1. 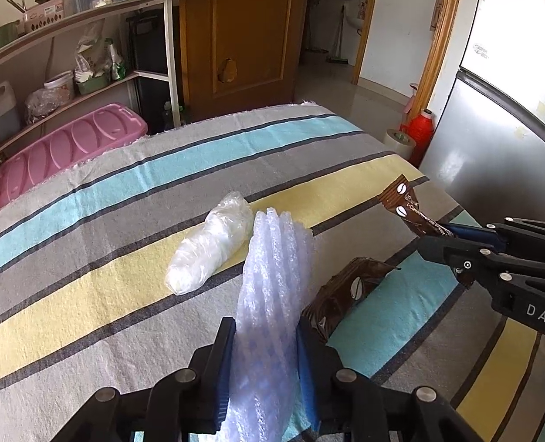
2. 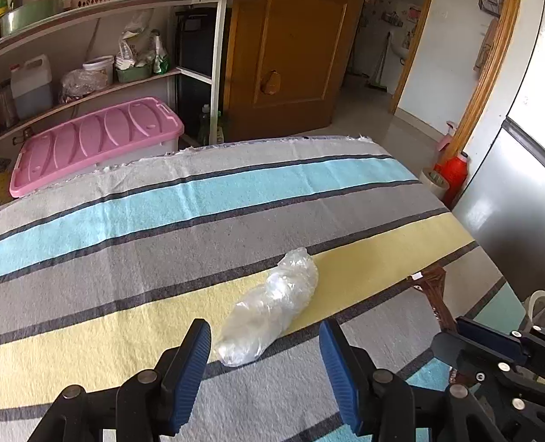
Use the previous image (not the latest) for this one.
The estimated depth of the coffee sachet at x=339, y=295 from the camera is 5 inches.
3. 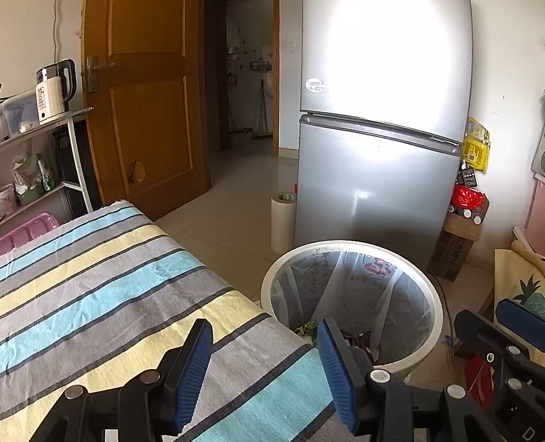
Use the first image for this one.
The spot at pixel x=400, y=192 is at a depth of 7 inches.
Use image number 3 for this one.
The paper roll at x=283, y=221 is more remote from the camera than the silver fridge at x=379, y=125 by 18 inches.
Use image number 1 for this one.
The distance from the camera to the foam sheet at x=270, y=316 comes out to 4 inches.
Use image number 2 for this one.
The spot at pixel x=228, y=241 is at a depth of 7 inches.
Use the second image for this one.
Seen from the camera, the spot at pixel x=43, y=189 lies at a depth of 7 inches.
